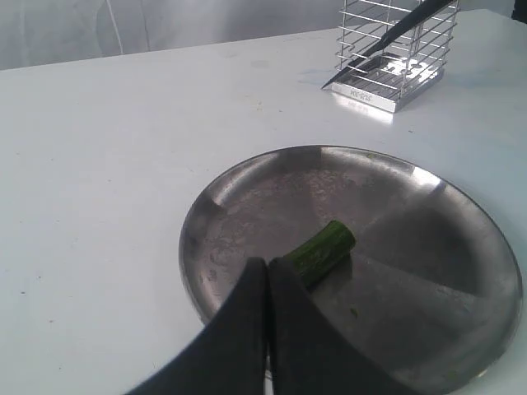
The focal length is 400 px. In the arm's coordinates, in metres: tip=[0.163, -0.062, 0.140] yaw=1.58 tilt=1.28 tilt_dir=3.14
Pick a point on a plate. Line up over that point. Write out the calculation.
Plate: at (411, 239)
Spot straight below the gripper: below the image
Offset right in the image ≈ 0.127 m
Offset up in the image ≈ 0.163 m
Image right, in the arm's axes = (cos(yaw), sin(yaw)) = (cos(1.58), sin(1.58)) = (-0.009, 1.000)
Image up, in the arm's axes = (-sin(yaw), cos(yaw)) = (-1.000, -0.009)
Move = offset right × image right + offset up × image up = 0.127 × (-0.009, 1.000) + 0.163 × (-1.000, -0.009) = (-0.164, 0.126) m
Target = tip + move = (0.163, -0.062) + (-0.164, 0.126) = (-0.001, 0.064) m
Distance to move = √((-0.164)² + 0.126²) = 0.207 m
Lined up already (within 0.02 m)? 0.207 ≥ 0.02, so no
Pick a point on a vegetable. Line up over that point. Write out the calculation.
Vegetable: at (322, 252)
Spot straight below the gripper: below the image
Offset right in the image ≈ 0.048 m
Offset up in the image ≈ 0.133 m
Image right, in the arm's axes = (cos(yaw), sin(yaw)) = (cos(1.58), sin(1.58)) = (-0.009, 1.000)
Image up, in the arm's axes = (-sin(yaw), cos(yaw)) = (-1.000, -0.009)
Move = offset right × image right + offset up × image up = 0.048 × (-0.009, 1.000) + 0.133 × (-1.000, -0.009) = (-0.133, 0.047) m
Target = tip + move = (0.163, -0.062) + (-0.133, 0.047) = (0.030, -0.015) m
Distance to move = √((-0.133)² + 0.047²) = 0.141 m
Lined up already (within 0.02 m)? 0.141 ≥ 0.02, so no
